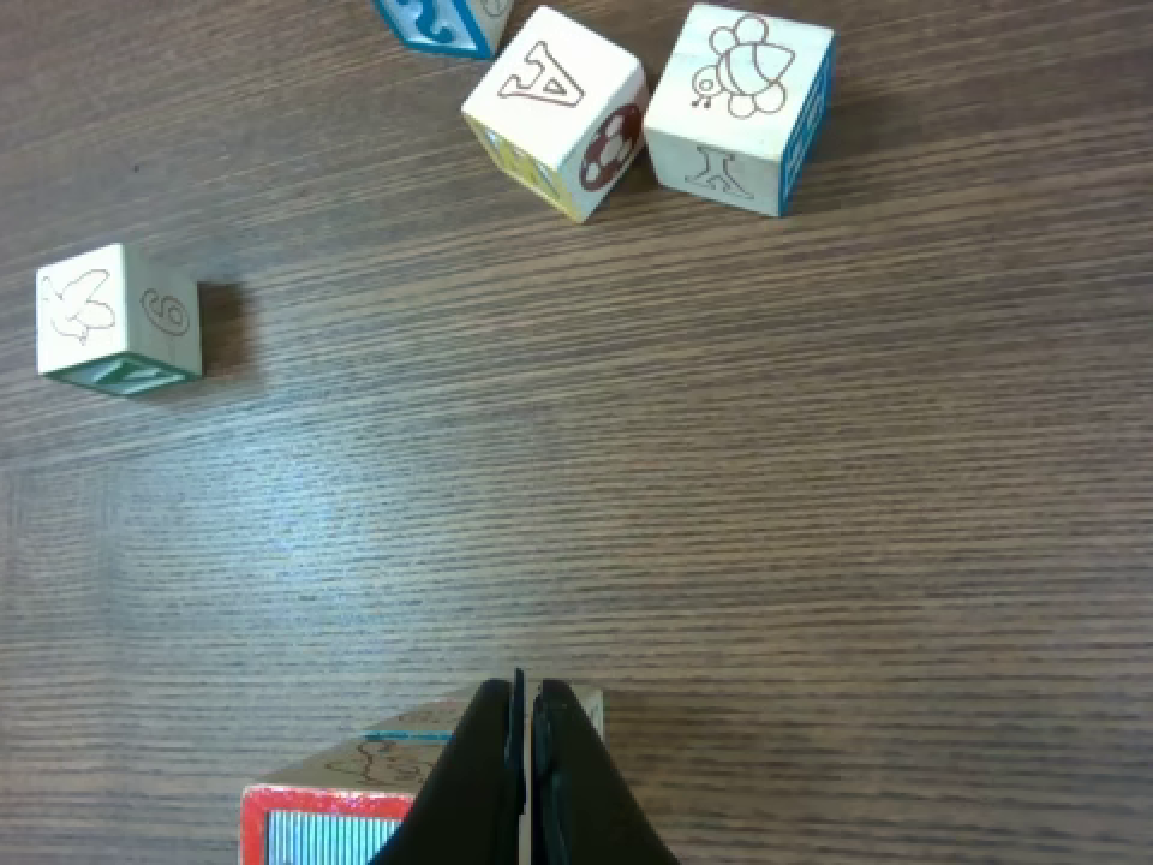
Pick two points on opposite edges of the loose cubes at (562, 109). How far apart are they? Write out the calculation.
True size ≈ 4.0 cm
Edge pixels: (495, 62), (634, 160)
Size in the image = √((634 − 495)² + (160 − 62)²) = 170 px
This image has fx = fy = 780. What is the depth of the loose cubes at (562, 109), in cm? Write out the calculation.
Depth = focal length × true size ÷ size in the image = 780 × 4.0 ÷ 170 = 18.4 cm
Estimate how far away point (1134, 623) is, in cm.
15.1
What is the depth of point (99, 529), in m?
0.227
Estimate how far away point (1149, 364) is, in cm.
15.7
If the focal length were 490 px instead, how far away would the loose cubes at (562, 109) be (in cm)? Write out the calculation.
Depth = focal length × true size ÷ size in the image = 490 × 4.0 ÷ 170 = 11.5 cm
